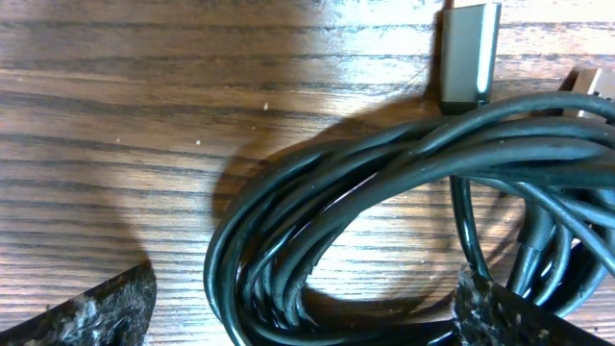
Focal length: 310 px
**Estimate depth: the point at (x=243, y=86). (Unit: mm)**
About 74 millimeters.

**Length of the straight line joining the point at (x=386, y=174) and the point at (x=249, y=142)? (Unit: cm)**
About 3.5 centimeters.

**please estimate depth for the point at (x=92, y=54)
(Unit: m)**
About 0.067 meters.

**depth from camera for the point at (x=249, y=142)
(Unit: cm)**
About 8.0 centimeters.

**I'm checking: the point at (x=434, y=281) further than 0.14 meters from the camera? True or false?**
False.

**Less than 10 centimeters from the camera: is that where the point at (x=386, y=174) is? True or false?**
True.

